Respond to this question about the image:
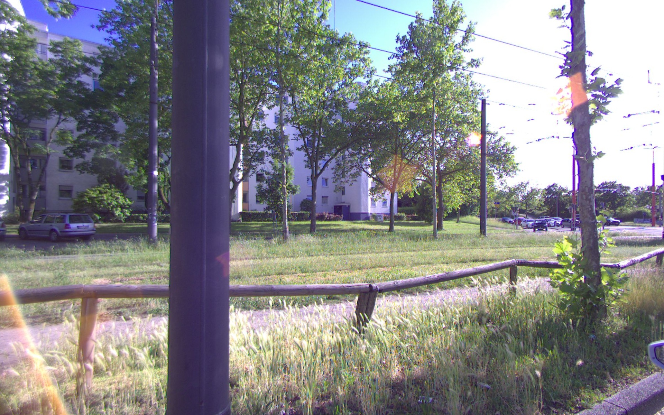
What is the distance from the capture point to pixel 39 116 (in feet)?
90.2

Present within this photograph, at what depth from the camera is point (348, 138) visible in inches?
1203

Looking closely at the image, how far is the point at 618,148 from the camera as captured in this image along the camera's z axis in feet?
63.7

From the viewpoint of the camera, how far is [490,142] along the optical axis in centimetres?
3257

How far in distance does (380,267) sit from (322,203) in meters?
44.5

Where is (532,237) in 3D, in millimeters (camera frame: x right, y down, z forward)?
(10586, 1398, 18170)

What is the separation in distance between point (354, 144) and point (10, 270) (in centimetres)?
2590

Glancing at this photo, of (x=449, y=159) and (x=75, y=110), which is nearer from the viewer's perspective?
(x=75, y=110)

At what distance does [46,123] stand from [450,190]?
43728 mm

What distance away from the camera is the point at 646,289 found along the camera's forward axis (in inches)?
199

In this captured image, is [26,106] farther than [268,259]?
Yes

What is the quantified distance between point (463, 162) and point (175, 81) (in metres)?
37.0

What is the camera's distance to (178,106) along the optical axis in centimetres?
177

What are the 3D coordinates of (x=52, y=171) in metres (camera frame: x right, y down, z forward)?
(-28.36, -3.74, 34.23)

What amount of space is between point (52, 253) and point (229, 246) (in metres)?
5.33

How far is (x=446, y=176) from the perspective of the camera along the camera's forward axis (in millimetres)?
39112

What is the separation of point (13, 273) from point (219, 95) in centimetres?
857

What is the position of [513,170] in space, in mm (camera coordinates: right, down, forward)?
(17545, -3736, 33469)

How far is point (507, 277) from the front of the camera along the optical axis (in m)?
7.45

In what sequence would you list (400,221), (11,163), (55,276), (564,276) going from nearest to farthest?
1. (564,276)
2. (55,276)
3. (11,163)
4. (400,221)

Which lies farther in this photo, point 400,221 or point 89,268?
point 400,221

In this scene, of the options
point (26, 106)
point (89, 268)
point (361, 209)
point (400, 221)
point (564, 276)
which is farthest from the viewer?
point (361, 209)

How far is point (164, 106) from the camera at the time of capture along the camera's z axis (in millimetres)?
1807
